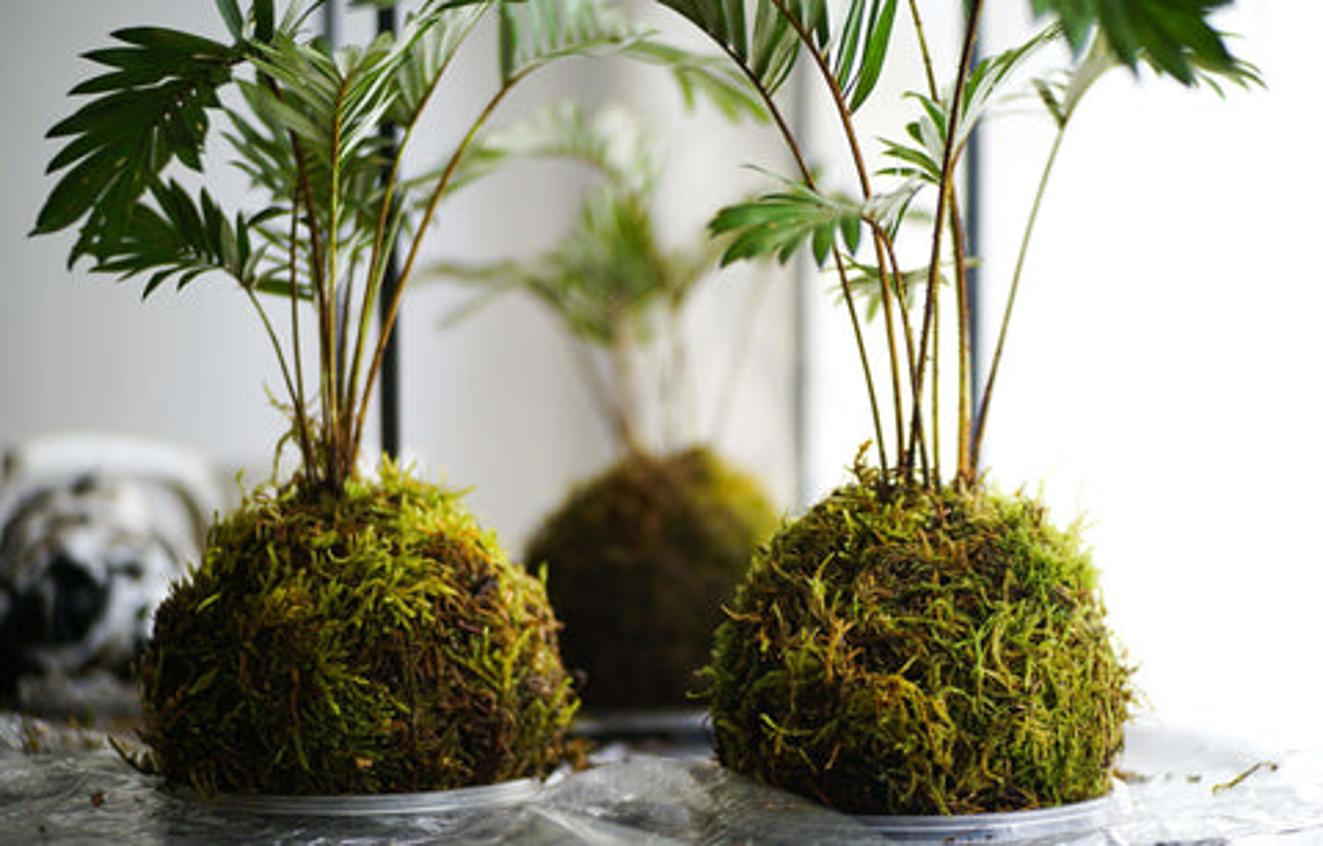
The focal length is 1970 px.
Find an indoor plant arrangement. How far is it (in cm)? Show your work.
Pixel: (660, 475)
Edge pixels: (599, 111), (665, 706)
Size in pixels = √((665 - 599)² + (706 - 111)²) = 599 px
Physical size ≈ 29.3 cm
Distance from the camera = focal length · physical size / size in pixels = 1970 · 29.3 / 599 = 96.4 cm
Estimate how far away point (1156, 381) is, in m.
0.924
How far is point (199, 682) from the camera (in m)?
0.540
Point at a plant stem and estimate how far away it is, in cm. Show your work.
Pixel: (417, 246)
Edge pixels: (354, 442), (516, 75)
Size in pixels = √((516 - 354)² + (442 - 75)²) = 401 px
Physical size ≈ 12.0 cm
Distance from the camera = focal length · physical size / size in pixels = 1970 · 12.0 / 401 = 59.0 cm
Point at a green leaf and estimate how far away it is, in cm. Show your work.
Pixel: (133, 128)
Edge pixels: (48, 232), (199, 37)
Size in pixels = √((199 - 48)² + (232 - 37)²) = 247 px
Physical size ≈ 7.0 cm
Distance from the camera = focal length · physical size / size in pixels = 1970 · 7.0 / 247 = 55.8 cm
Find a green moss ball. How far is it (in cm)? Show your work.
Pixel: (356, 654)
Edge pixels: (141, 665), (555, 648)
Size in pixels = √((555 - 141)² + (665 - 648)²) = 414 px
Physical size ≈ 11.4 cm
Distance from the camera = focal length · physical size / size in pixels = 1970 · 11.4 / 414 = 54.2 cm
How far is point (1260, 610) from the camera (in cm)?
82.5
